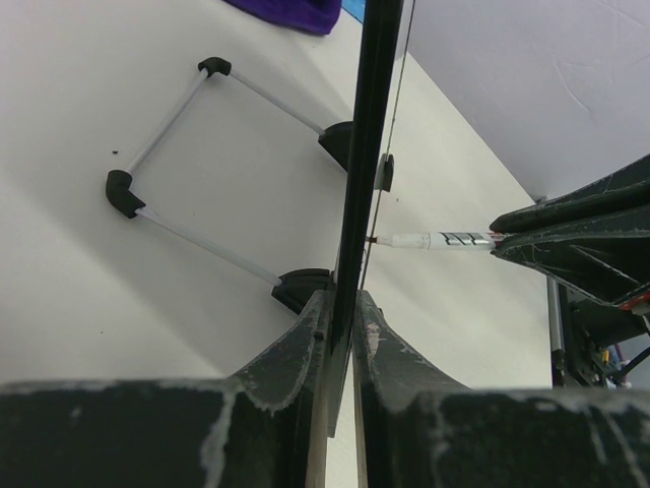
The spot at column 168, row 96: less than 200 mm from camera? No
So how far away from us is the spot at column 571, row 131 in this picture, in mm? 697 mm
Is the spot at column 606, row 156 less than 1000 mm from the camera? Yes
Need to know the nearer one: the spot at column 632, row 298 or the spot at column 107, row 453. The spot at column 107, row 453
Any idea how far the spot at column 263, row 317 is from the spot at column 168, row 96, in mm? 155 mm
Tell me which of the spot at column 291, row 124 and the spot at column 263, row 317 sits nearer to the lens. The spot at column 263, row 317
